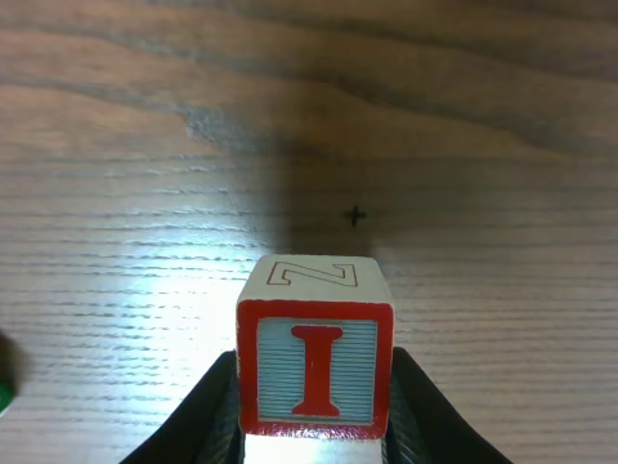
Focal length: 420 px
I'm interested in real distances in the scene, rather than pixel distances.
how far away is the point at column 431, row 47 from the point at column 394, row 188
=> Around 3.9 centimetres.
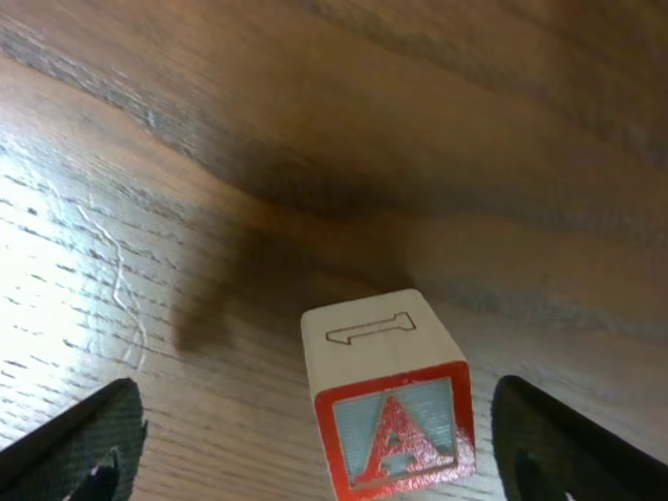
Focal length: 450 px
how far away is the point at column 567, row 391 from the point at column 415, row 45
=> Around 10.3 centimetres.
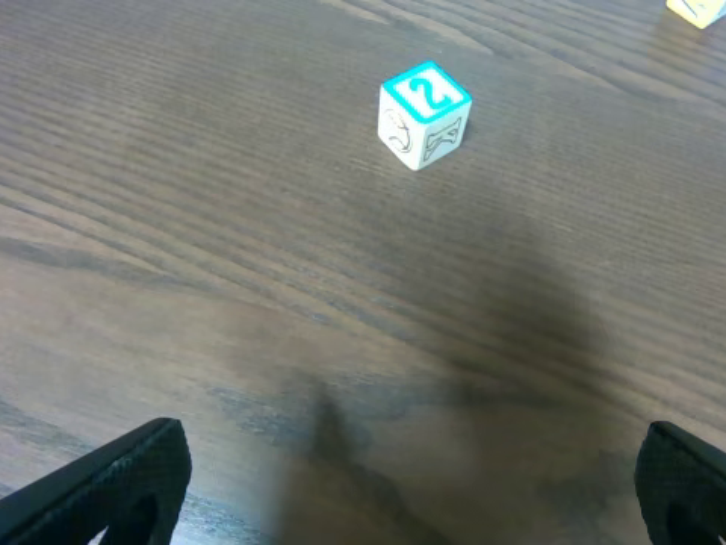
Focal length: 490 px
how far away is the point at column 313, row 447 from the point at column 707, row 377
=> Around 15.5 centimetres.
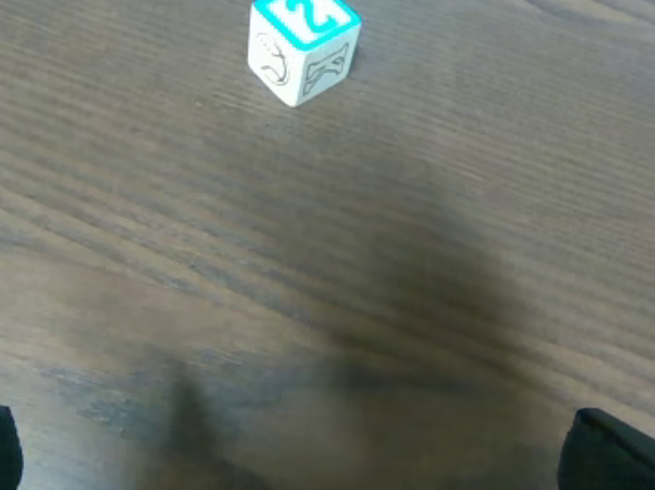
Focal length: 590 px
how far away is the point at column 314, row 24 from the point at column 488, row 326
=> Around 11.9 centimetres.
